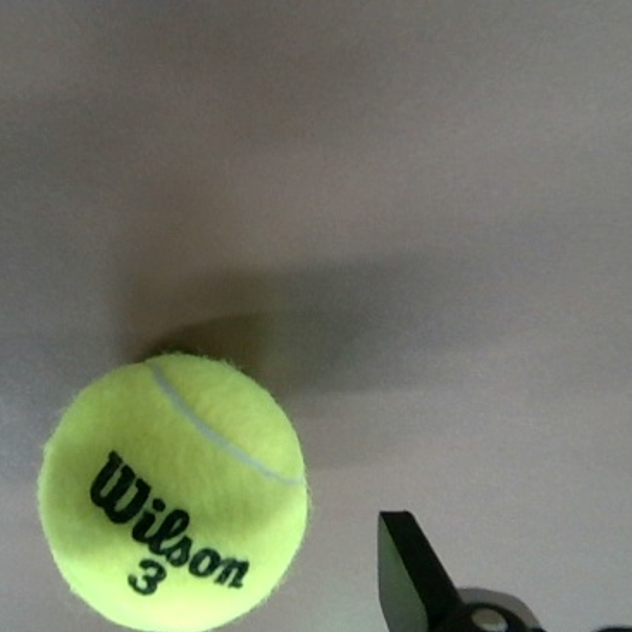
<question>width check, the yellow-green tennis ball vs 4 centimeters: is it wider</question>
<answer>Yes</answer>
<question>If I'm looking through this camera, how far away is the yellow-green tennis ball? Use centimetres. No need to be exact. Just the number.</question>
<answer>14</answer>
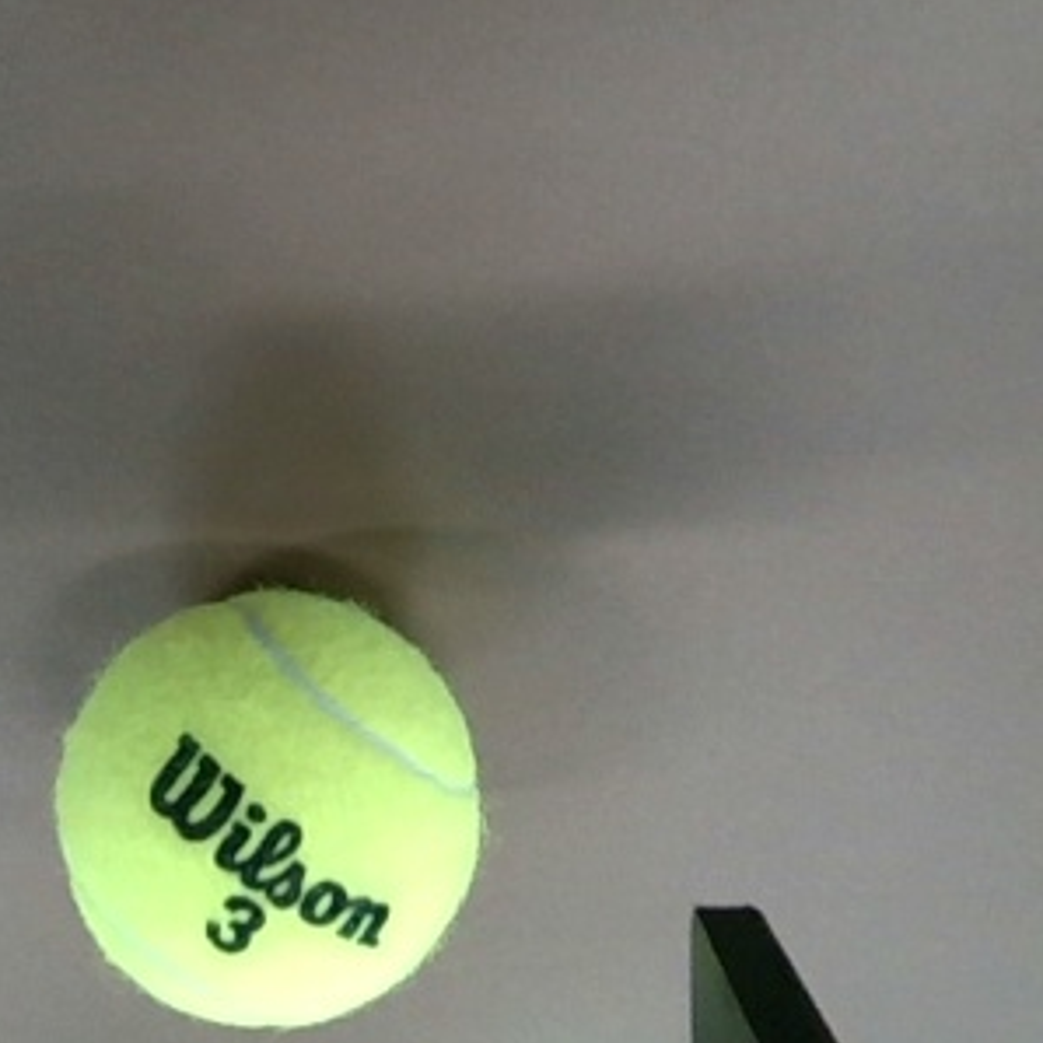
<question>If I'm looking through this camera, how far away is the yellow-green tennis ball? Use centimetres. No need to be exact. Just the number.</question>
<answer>19</answer>
